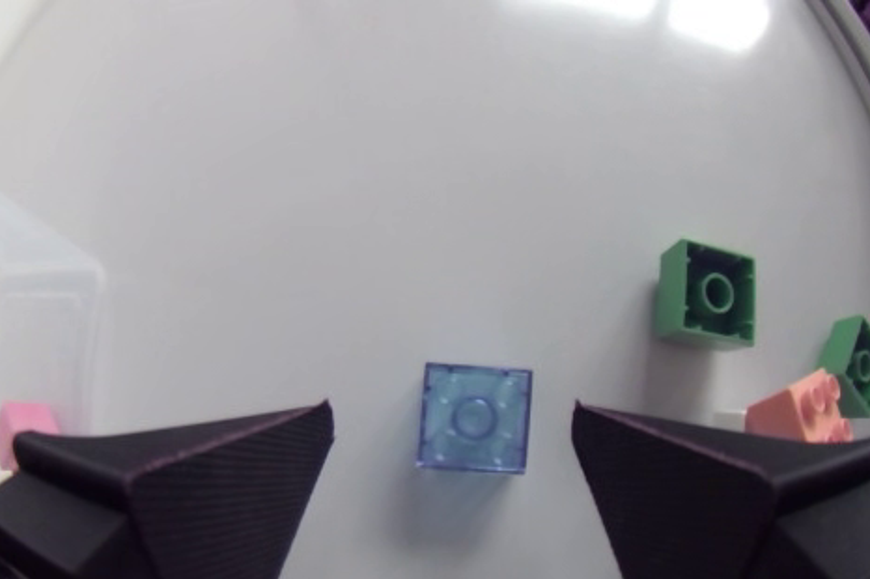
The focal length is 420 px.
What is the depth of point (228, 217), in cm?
15.2
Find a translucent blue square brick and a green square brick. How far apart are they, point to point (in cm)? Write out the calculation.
Translucent blue square brick: at (475, 395), depth ≈ 11.8 cm
Green square brick: at (706, 273), depth ≈ 12.2 cm
Difference in the image plane ≈ 8.6 cm
Depth difference = 12.2 - 11.8 = 0.4 cm
Straight-line distance = √(difference in the image plane² + depth difference²) = √(8.6² + 0.4²) = 8.6 cm
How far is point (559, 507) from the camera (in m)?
0.127
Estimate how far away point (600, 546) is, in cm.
12.3
